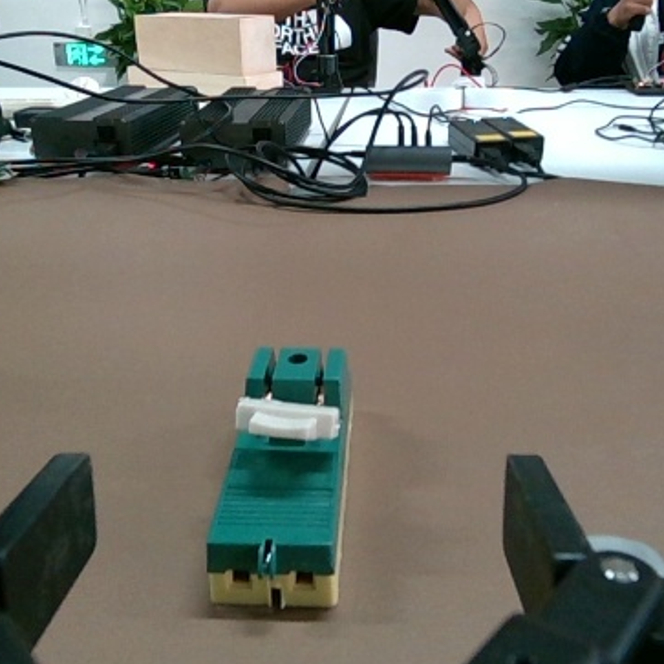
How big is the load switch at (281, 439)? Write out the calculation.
Physical size ~ 10.6 cm
Edges: (270, 607), (288, 348)
Size in the image = sqrt((288 - 270)**2 + (607 - 348)**2) = 260 px
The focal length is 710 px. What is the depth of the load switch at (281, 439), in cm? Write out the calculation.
Distance = focal length * physical size / size in the image = 710 * 10.6 / 260 = 28.9 cm
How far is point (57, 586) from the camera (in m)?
0.134
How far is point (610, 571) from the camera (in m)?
0.106
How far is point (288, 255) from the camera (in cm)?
55.4
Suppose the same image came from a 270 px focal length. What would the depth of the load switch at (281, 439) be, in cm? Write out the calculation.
Distance = focal length * physical size / size in the image = 270 * 10.6 / 260 = 11.0 cm
